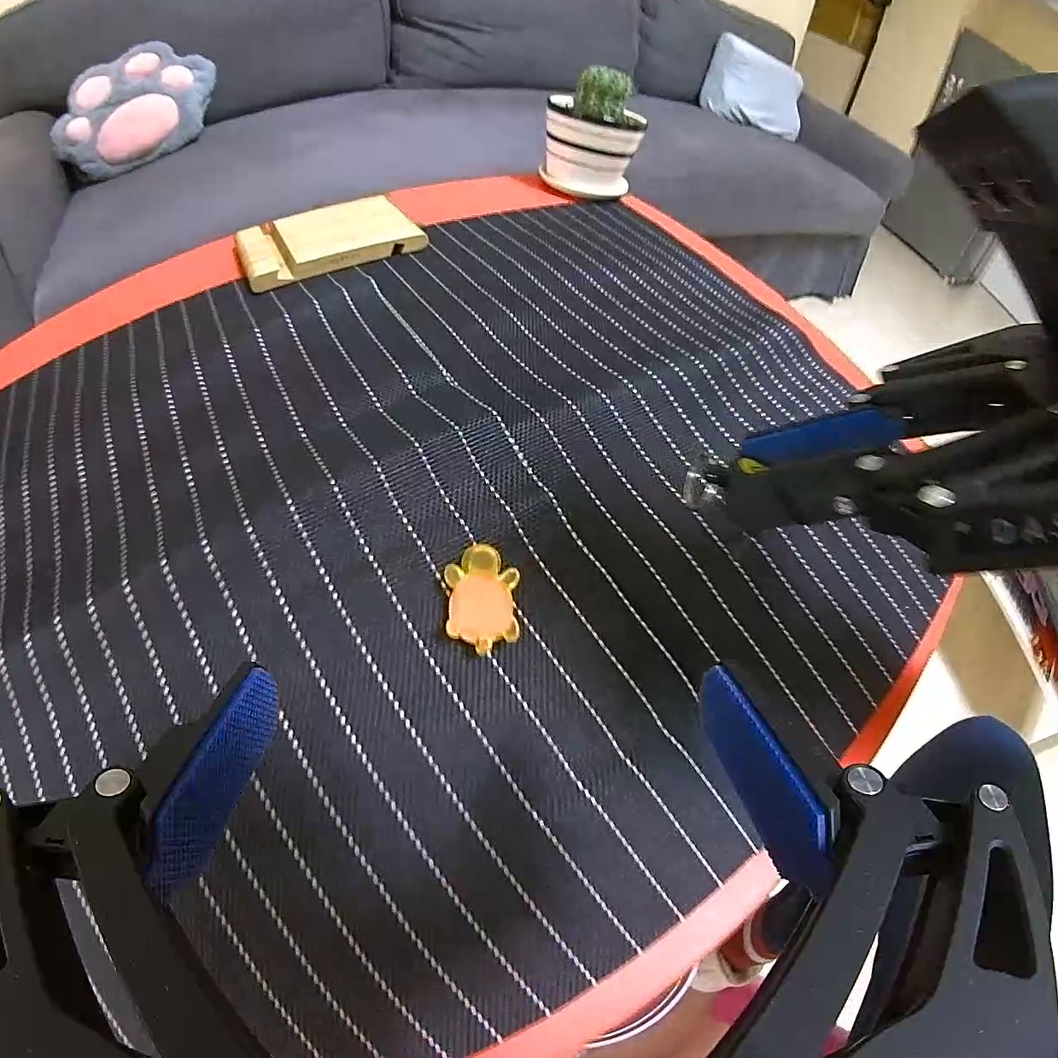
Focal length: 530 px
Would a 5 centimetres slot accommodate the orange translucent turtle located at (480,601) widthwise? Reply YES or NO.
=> YES
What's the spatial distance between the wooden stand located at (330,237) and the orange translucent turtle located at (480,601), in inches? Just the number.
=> 11
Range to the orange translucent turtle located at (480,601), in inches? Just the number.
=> 8
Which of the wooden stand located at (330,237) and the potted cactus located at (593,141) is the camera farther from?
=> potted cactus
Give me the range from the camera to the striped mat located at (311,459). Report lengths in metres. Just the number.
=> 0.22
